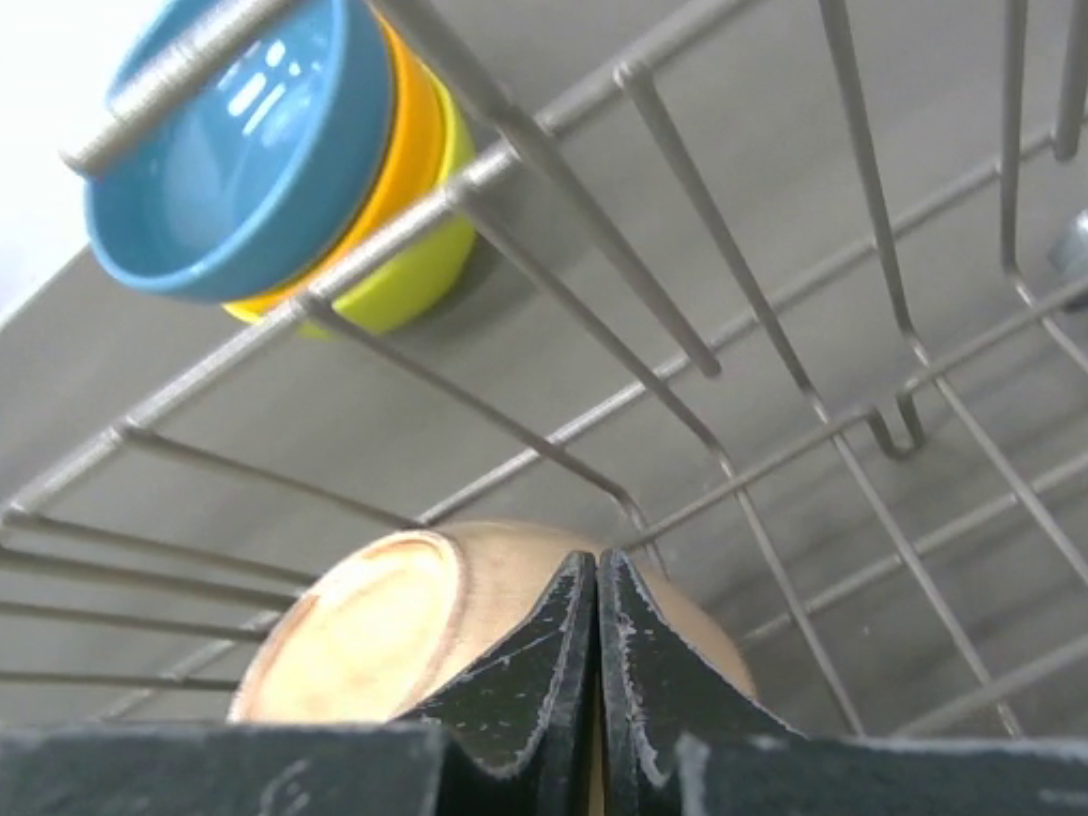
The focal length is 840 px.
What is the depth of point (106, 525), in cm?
36.5
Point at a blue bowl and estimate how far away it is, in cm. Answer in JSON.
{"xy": [255, 176], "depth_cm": 29.2}
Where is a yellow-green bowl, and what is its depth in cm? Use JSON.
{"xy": [420, 273], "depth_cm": 28.4}
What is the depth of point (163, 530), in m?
0.351
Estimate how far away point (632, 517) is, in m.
0.268
